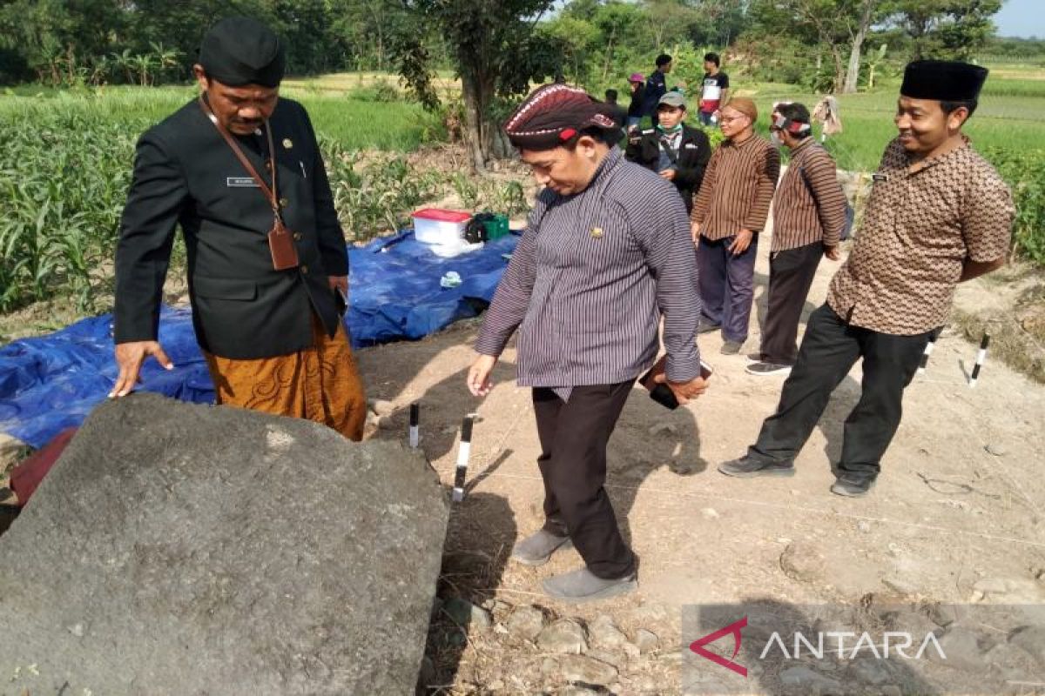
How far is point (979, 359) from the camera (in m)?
4.949
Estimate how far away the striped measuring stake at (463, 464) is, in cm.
325.4
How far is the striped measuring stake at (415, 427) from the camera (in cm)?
343.2
